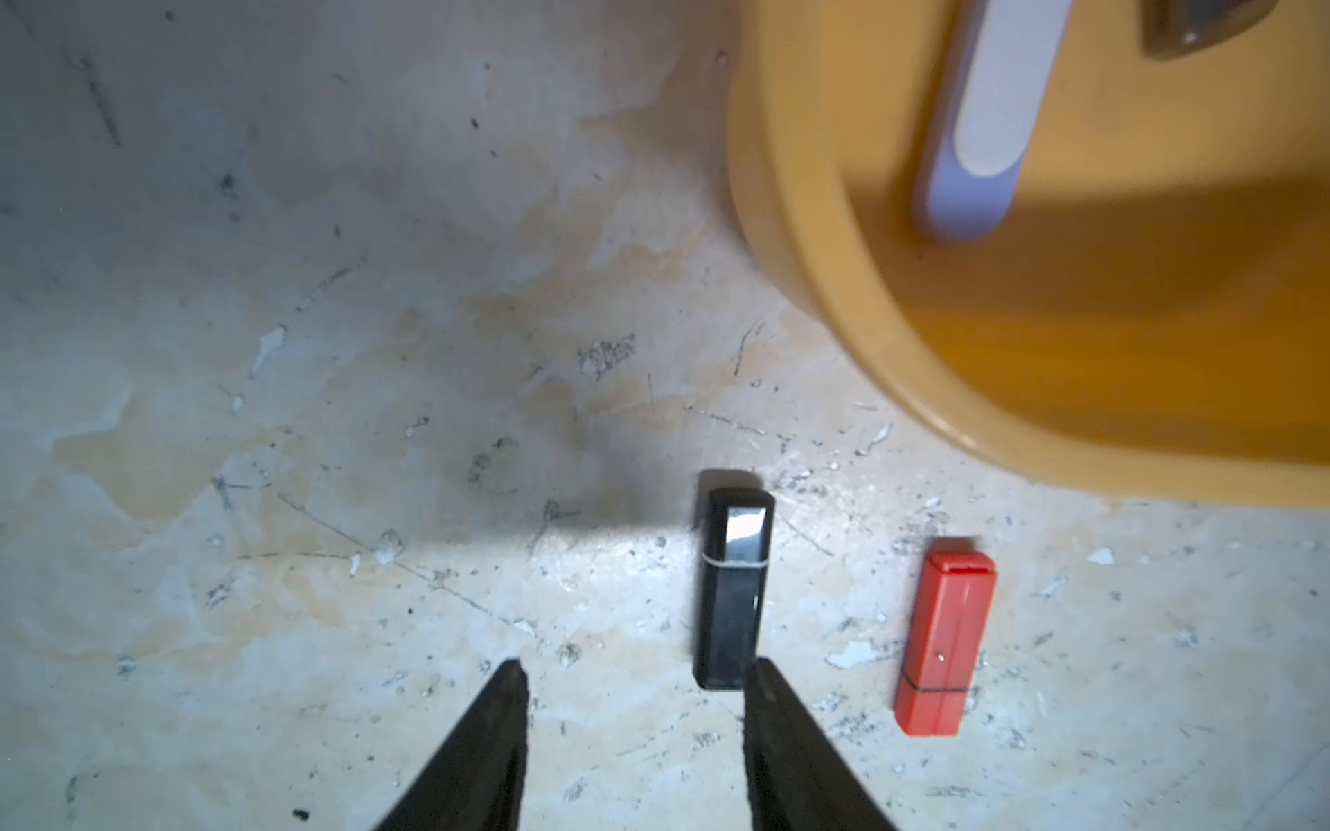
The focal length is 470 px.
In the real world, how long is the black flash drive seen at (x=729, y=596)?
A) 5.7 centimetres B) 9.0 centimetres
A
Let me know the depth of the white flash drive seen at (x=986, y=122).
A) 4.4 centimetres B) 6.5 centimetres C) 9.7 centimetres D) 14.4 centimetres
C
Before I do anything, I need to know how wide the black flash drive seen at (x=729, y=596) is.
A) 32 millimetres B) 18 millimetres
B
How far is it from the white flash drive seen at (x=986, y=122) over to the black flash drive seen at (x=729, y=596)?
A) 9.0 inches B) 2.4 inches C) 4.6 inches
C
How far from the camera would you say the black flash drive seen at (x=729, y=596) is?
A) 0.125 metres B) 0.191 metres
A
